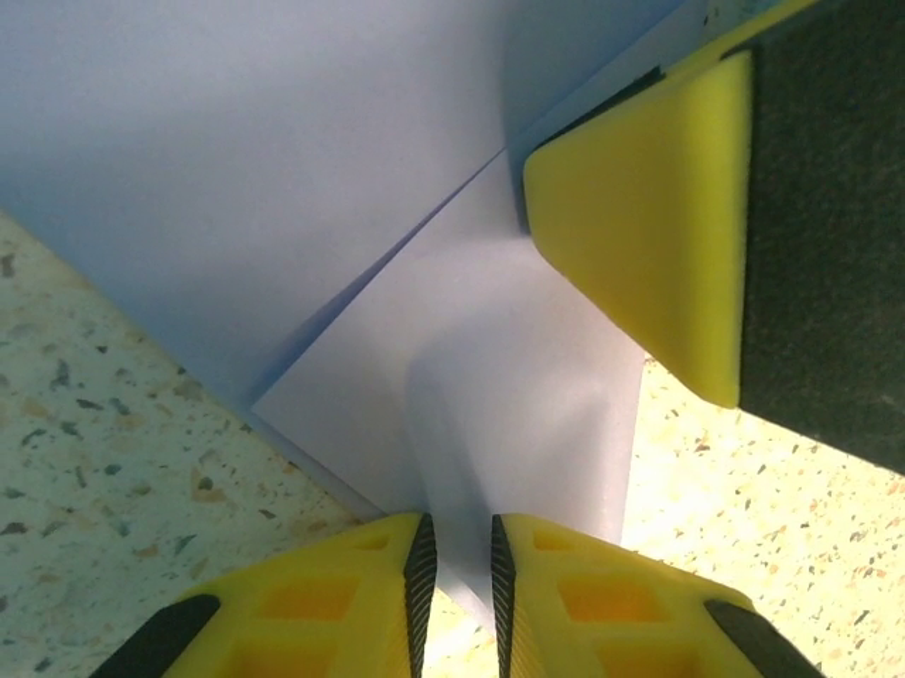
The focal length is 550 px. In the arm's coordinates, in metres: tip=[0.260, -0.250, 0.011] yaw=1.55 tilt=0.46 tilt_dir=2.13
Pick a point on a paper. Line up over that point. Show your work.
Paper: at (467, 394)
Spot straight below the gripper: (454, 533)
Offset right in the picture ≈ 0.002 m
Offset up in the picture ≈ 0.025 m
Picture right, in the arm's axes = (cos(yaw), sin(yaw)) = (cos(1.55), sin(1.55)) = (0.021, 1.000)
Picture up, in the arm's axes = (-sin(yaw), cos(yaw)) = (-1.000, 0.021)
Move = offset right · picture right + offset up · picture up = 0.002 · (0.021, 1.000) + 0.025 · (-1.000, 0.021) = (-0.025, 0.003) m
New position = tip + move = (0.260, -0.250) + (-0.025, 0.003) = (0.235, -0.247) m
Distance to move = √((-0.025)² + 0.003²) = 0.025 m
Already lined up (within 0.02 m)? 0.025 ≥ 0.02, so no
